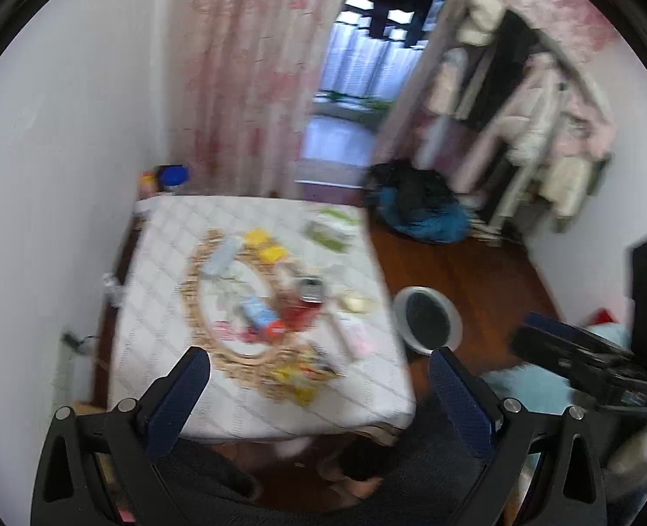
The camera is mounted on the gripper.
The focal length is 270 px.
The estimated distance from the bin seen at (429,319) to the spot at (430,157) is 91.8 centimeters.
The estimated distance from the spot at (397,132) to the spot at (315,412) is 147.9 centimeters.
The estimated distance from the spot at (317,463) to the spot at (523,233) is 223.7 centimeters.
